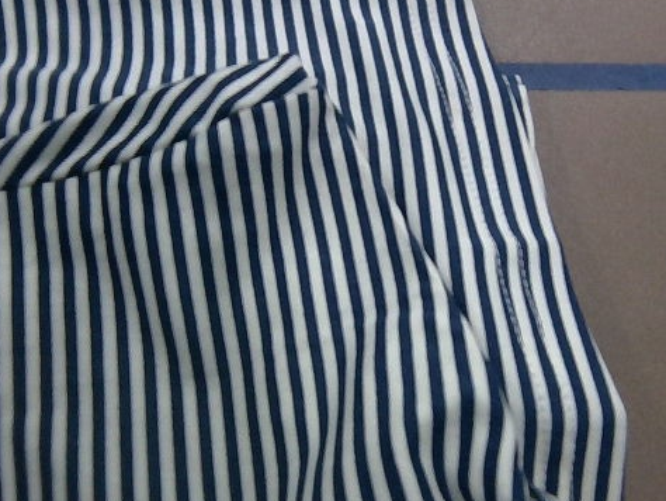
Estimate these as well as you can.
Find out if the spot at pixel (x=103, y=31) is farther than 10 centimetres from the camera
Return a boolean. True
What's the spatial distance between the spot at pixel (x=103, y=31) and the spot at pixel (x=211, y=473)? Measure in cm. 13.7 centimetres.
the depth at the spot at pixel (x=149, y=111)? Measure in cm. 17.9 centimetres.
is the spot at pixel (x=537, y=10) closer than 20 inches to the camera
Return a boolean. True
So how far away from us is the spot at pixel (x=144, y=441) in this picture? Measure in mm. 162 millimetres.
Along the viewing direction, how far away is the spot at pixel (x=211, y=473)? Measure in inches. 6.3 inches.
